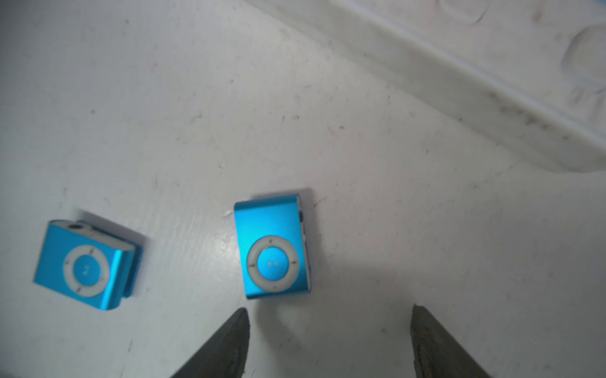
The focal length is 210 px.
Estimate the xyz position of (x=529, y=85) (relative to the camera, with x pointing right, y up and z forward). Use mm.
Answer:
(67, 33, 67)

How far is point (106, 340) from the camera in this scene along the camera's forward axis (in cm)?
10.8

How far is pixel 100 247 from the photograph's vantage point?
0.312 feet

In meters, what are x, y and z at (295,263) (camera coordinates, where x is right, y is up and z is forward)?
(-0.009, -0.026, 0.089)

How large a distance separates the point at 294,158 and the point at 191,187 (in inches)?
2.08

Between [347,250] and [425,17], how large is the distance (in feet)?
0.283

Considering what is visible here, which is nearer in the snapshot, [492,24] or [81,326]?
[492,24]

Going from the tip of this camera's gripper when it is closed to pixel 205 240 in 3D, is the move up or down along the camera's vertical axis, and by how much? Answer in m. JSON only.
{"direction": "up", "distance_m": 0.030}

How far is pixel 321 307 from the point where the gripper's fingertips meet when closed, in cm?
0.5

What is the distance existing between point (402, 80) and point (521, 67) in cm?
3.7

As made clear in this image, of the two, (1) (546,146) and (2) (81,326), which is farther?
(2) (81,326)

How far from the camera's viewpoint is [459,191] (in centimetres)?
9.5

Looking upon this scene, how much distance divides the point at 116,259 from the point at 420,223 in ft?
0.454

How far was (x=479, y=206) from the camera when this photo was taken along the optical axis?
3.74 inches

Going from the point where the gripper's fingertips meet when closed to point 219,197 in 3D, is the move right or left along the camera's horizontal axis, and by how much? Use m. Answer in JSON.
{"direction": "left", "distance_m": 0.048}

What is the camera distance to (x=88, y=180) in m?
0.108

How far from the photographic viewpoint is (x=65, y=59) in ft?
0.360

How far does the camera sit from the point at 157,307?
10.6cm

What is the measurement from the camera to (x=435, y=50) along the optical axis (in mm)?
69

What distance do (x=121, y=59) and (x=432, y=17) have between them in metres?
0.142

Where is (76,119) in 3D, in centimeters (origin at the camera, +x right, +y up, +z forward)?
(-12.3, 3.7, 10.9)

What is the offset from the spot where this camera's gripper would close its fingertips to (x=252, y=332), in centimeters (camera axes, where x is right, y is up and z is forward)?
(-3.2, -1.1, 0.7)

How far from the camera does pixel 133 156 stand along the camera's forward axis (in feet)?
0.350

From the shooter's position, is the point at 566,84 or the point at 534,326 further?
the point at 534,326
